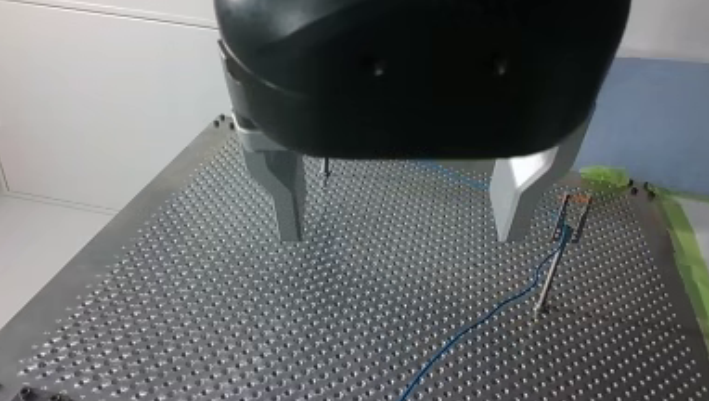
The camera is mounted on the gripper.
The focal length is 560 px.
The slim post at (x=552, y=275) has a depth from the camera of 68.3 cm.
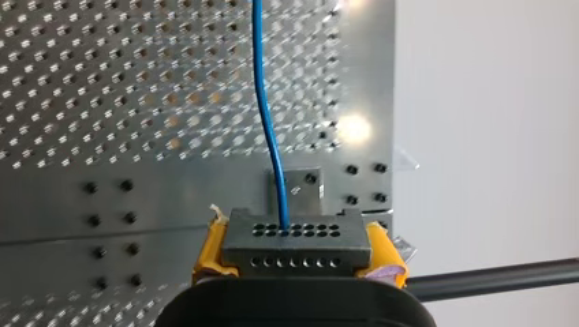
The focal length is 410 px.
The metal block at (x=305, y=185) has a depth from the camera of 39.3 cm.
